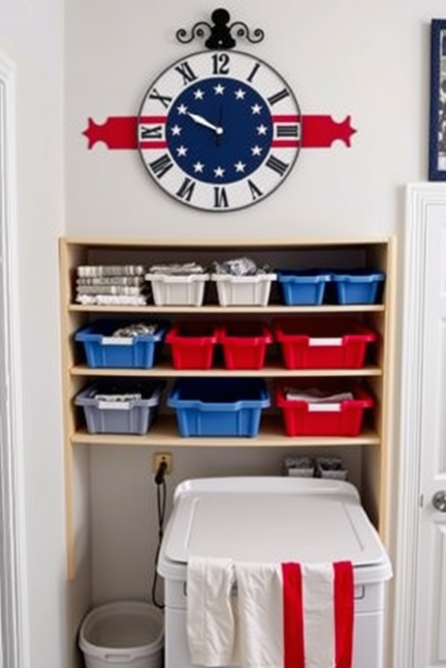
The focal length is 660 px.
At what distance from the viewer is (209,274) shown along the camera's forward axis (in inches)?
80.8

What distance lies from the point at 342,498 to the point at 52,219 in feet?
4.23

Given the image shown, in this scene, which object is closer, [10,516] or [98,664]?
[10,516]

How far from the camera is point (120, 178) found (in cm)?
221

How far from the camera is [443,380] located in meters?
2.23

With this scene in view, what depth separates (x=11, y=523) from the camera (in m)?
1.59

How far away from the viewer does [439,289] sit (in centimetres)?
220

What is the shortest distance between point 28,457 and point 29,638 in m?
0.47

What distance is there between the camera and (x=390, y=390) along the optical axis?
208 cm

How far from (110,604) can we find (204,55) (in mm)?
1928

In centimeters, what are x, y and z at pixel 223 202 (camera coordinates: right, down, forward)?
(0, -44, 219)

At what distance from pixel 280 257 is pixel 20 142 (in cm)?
98

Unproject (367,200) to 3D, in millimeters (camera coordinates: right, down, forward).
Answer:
(479, -443, 2197)

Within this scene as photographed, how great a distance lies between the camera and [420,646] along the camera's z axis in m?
2.29

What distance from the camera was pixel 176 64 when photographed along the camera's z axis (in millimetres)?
2156

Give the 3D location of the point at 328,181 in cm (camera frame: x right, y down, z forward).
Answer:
(35, -51, 220)

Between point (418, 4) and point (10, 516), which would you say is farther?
point (418, 4)

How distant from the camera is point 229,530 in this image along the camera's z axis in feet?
6.47

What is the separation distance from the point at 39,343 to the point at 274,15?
131 cm

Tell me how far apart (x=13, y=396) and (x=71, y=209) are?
2.75 feet
